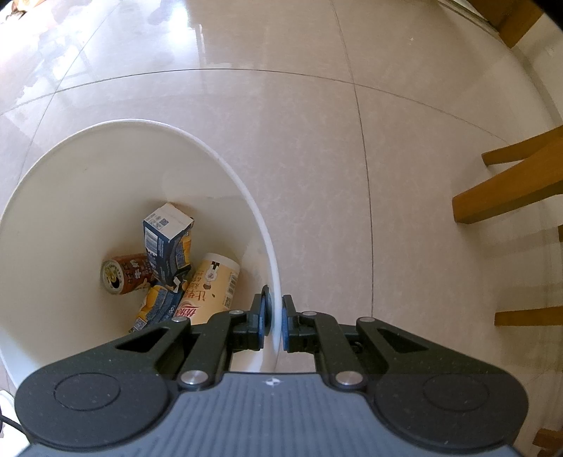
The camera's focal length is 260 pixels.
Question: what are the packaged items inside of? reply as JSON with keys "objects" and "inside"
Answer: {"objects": "packaged items", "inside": "white container"}

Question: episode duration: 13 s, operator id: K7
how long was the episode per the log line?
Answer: The episode lasted 13 s.

Question: How far from the camera would you say the white bin seen at (105,168) is? Report lengths in centimetres.
Answer: 16.7 centimeters

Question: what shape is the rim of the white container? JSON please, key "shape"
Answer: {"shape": "round"}

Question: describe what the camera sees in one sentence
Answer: A black gripper is positioned over a round white container holding a few packaged items, on a shiny tiled floor with wooden furniture legs at the right.

Question: Which lies at a shorter distance from the camera: the point at (140,169) or the point at (303,160)?
Answer: The point at (140,169)

